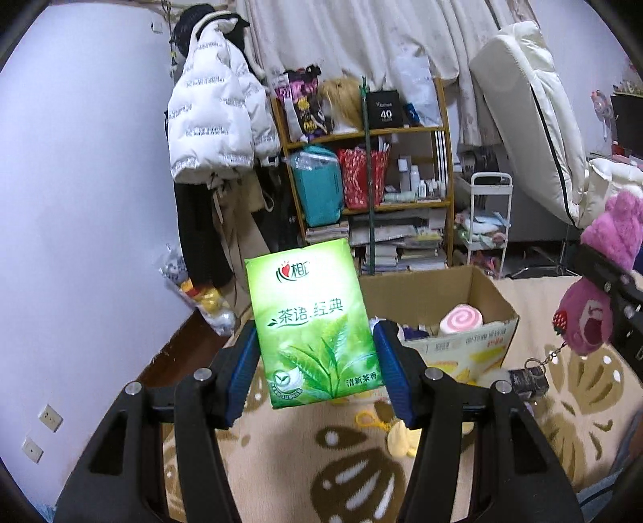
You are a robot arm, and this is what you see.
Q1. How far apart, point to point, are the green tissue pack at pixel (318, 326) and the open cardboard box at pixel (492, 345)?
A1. 24.6 cm

